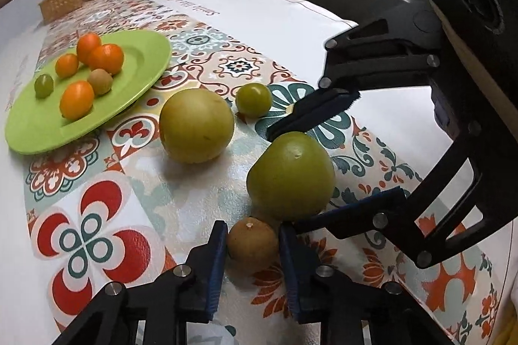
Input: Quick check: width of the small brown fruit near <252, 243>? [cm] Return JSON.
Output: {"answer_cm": 2.6}
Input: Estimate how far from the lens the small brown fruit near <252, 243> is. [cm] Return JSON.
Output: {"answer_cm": 10.4}
